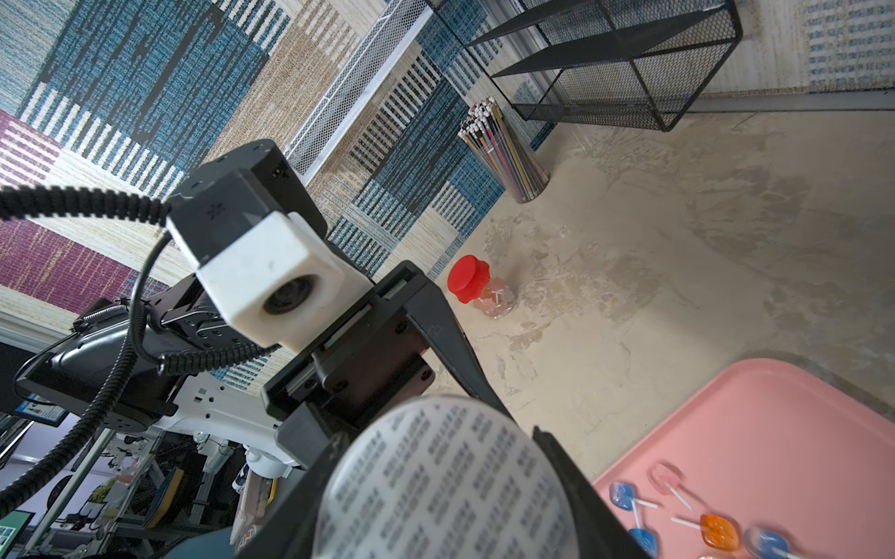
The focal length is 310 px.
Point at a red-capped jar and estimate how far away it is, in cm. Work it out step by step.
Position in the image: (473, 284)
Endpoints: (455, 263), (505, 314)
Size in the image = √((505 - 455)² + (314 - 263)²) = 71 px
Physical size ≈ 11.6 cm
Depth = focal length · physical size / size in the image = 310 · 11.6 / 71 = 50.6 cm
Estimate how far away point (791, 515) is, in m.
0.226
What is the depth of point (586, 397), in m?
0.371
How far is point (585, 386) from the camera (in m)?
0.379
